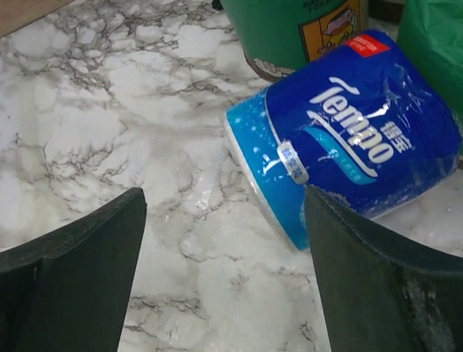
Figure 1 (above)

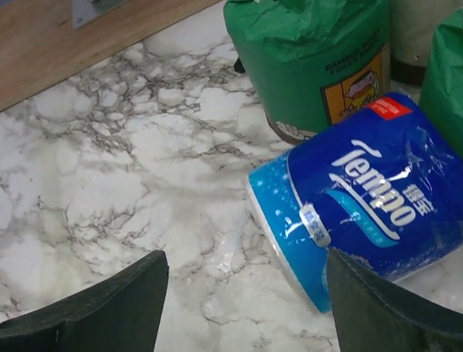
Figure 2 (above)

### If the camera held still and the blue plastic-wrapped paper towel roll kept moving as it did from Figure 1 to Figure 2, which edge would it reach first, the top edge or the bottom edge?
The bottom edge.

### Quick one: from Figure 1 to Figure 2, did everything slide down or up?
Down.

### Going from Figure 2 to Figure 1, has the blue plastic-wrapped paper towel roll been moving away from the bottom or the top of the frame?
The bottom.

